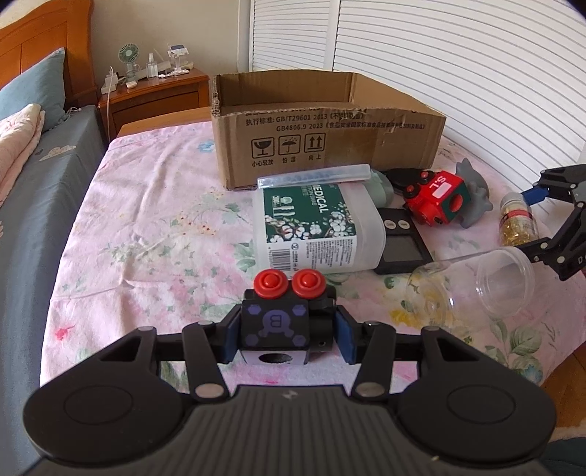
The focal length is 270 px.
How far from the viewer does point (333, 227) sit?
162 millimetres

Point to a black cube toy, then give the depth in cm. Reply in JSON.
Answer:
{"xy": [275, 324], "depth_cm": 12.7}

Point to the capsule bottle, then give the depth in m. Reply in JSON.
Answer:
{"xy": [516, 223], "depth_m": 0.191}

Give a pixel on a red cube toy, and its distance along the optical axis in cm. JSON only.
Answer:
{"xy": [436, 201], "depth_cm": 20.0}

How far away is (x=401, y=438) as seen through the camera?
0.042 meters

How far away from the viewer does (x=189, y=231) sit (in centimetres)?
21.0

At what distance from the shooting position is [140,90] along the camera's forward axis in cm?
81.9

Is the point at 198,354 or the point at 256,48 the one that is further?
the point at 256,48

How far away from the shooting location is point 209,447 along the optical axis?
0.040m

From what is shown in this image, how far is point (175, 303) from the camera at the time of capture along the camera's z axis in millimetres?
167

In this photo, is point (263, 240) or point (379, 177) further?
point (379, 177)

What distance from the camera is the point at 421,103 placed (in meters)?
0.277

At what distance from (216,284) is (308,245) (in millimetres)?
69

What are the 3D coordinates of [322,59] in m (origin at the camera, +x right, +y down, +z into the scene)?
(0.114, -0.651, 0.782)

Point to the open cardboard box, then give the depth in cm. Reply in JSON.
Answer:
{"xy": [330, 147], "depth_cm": 24.3}

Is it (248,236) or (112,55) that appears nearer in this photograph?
(248,236)

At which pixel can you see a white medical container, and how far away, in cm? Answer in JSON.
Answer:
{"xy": [315, 227], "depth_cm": 16.1}

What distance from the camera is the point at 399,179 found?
0.266 meters

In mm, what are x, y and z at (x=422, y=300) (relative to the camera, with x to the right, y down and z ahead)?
(95, 39, 175)

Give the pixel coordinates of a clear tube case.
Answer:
[315,176]

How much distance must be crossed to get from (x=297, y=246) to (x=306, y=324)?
5.0 centimetres

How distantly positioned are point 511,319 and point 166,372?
0.831 feet

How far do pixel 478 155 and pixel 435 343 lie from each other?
1.850 feet
